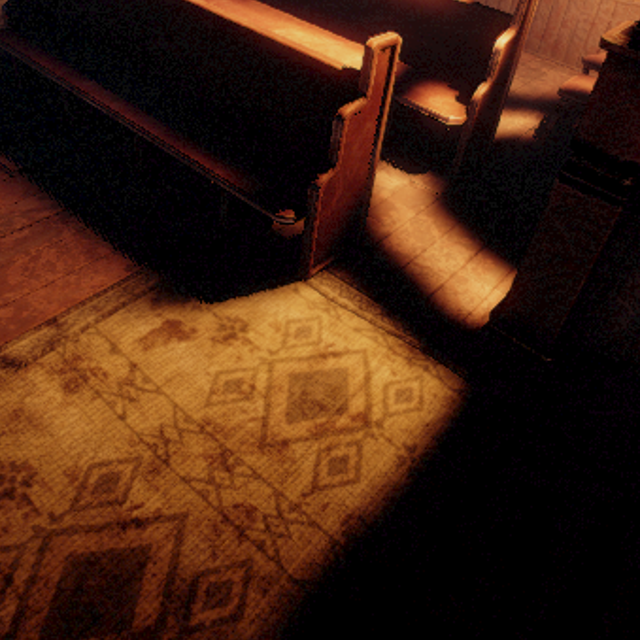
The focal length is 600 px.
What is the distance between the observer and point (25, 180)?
3794mm

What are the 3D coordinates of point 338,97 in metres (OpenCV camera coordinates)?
(0.10, -1.16, 3.00)

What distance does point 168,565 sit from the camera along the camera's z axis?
7.53 ft

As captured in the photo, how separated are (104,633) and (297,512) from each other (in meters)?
0.74

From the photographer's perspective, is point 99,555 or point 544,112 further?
point 544,112

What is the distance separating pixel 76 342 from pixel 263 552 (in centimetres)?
132

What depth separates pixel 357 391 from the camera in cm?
288

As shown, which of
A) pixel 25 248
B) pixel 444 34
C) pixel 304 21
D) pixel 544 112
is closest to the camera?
pixel 25 248

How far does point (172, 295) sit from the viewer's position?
319cm

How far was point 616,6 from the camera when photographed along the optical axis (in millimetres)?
5640

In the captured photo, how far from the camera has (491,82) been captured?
3.92m

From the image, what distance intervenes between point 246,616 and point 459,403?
1.29 metres

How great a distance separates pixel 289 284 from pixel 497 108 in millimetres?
2262

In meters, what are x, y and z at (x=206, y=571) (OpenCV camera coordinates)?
(-0.39, 0.86, 2.30)

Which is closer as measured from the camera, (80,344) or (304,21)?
(80,344)

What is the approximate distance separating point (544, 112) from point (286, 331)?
374 cm

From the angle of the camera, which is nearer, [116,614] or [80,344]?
[116,614]

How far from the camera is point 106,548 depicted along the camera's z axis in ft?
7.59

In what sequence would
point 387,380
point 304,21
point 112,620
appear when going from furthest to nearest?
1. point 304,21
2. point 387,380
3. point 112,620

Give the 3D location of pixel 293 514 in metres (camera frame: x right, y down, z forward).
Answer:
(-0.10, 0.73, 2.46)

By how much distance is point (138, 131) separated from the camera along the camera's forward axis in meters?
3.43

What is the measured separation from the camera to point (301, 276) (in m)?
3.39

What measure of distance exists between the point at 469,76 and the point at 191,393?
3.08 metres
